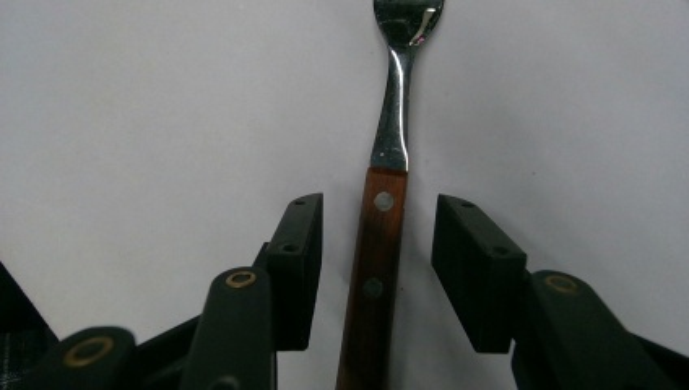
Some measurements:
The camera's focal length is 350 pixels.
In terms of distance to the camera, between point 663,83 and point 564,374 the larger belongs to point 663,83.
Of point 665,273 and point 90,86, the one with the larger depth is point 90,86.
Measured from the camera, point 486,112 sits behind point 221,286 by 0.053 m.
The range from the camera to point 98,340 is 0.054 m.
The vector from point 221,286 to point 90,86 has a length of 0.113 m.
The distance of point 98,340 from point 665,273 is about 0.146 m.
Measured in 3D, the distance from point 663,83 to point 486,112 is 0.055 m.
